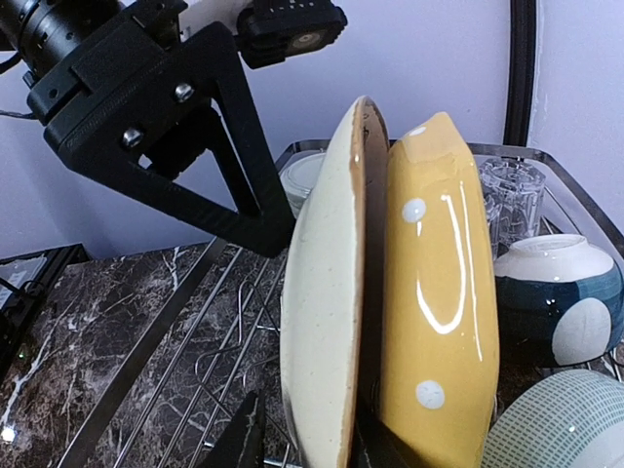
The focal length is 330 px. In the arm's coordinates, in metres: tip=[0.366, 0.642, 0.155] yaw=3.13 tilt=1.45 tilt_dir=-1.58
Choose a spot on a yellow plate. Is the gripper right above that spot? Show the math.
Yellow plate: pixel (441, 327)
Going straight down, the gripper lands at: (304, 404)
Gap right in the picture ≈ 0.034 m
Gap up in the picture ≈ -0.005 m, ignoring height (the point only appears above the landing spot because of the viewpoint)
Picture right, in the arm's axes = (cos(yaw), sin(yaw)) = (cos(3.13), sin(3.13)) = (-1.000, 0.012)
Picture up, in the arm's axes = (-sin(yaw), cos(yaw)) = (-0.012, -1.000)
Move = gap right × picture right + gap up × picture up = 0.034 × (-1.000, 0.012) + (-0.005) × (-0.012, -1.000) = (-0.034, 0.005) m
Goal = tip + move = (0.366, 0.642) + (-0.034, 0.005) = (0.332, 0.647) m
Length of the move = √((-0.034)² + 0.005²) = 0.034 m
Lined up (within 0.02 m)? 0.034 ≥ 0.02, so no
